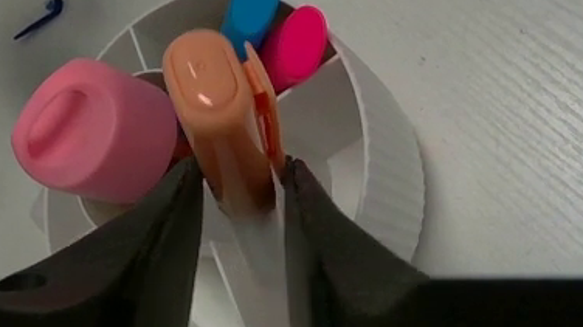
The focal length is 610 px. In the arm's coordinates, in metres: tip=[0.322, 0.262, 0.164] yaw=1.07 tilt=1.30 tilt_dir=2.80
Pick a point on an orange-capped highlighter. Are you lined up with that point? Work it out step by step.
Orange-capped highlighter: pixel (222, 96)
Going straight down, the gripper lands at: (418, 249)
Offset right in the image ~ 0.020 m (as if seen from straight overhead; perspective puts the point's pixel left of the landing spot)
Offset up in the image ~ 0.003 m
Image right, in the arm's axes = (cos(yaw), sin(yaw)) = (cos(1.07), sin(1.07)) = (0.480, 0.877)
Image up, in the arm's axes = (-sin(yaw), cos(yaw)) = (-0.877, 0.480)
Move = offset right * image right + offset up * image up = 0.020 * (0.480, 0.877) + 0.003 * (-0.877, 0.480) = (0.007, 0.019) m
Target = tip + move = (0.322, 0.262) + (0.007, 0.019) = (0.329, 0.281) m
Length of the move = sqrt(0.007**2 + 0.019**2) = 0.02025 m
Lined up (within 0.02 m)? 0.02025 >= 0.02, so no
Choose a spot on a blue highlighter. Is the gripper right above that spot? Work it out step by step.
Blue highlighter: pixel (253, 5)
Going straight down, the gripper lands at: (418, 249)
Offset right in the image ~ -0.015 m
Offset up in the image ~ 0.066 m
Image right, in the arm's axes = (cos(yaw), sin(yaw)) = (cos(1.07), sin(1.07)) = (0.480, 0.877)
Image up, in the arm's axes = (-sin(yaw), cos(yaw)) = (-0.877, 0.480)
Move = offset right * image right + offset up * image up = -0.015 * (0.480, 0.877) + 0.066 * (-0.877, 0.480) = (-0.065, 0.019) m
Target = tip + move = (0.322, 0.262) + (-0.065, 0.019) = (0.257, 0.281) m
Length of the move = sqrt((-0.065)**2 + 0.019**2) = 0.068 m
Lined up (within 0.02 m)? 0.068 >= 0.02, so no
